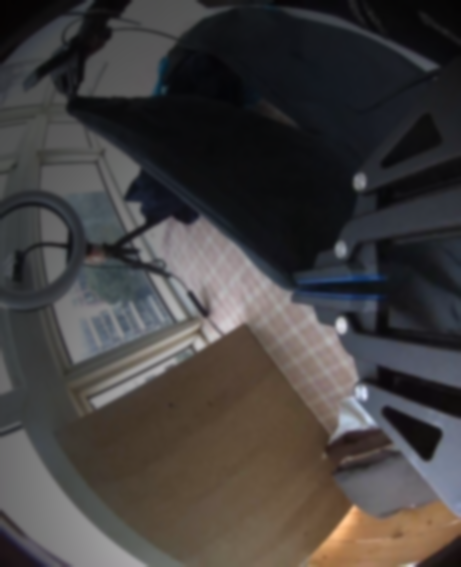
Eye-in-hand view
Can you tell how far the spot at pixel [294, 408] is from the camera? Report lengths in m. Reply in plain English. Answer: Somewhere near 0.381 metres.
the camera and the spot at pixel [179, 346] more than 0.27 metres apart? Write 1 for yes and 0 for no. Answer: 1
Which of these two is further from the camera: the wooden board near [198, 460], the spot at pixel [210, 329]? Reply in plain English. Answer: Looks like the spot at pixel [210, 329].
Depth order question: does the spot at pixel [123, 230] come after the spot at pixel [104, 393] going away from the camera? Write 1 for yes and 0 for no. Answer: 1
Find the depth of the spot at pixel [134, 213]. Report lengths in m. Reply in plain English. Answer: I'd say 0.647 metres.
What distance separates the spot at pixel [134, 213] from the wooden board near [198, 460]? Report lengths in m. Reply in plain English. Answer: Somewhere around 0.711 metres.
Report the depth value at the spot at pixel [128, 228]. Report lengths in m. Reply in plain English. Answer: Close to 0.655 metres.
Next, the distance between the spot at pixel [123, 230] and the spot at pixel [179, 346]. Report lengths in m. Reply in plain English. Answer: It comes to 0.455 metres.
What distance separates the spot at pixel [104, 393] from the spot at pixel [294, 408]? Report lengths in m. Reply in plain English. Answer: I get 0.398 metres.
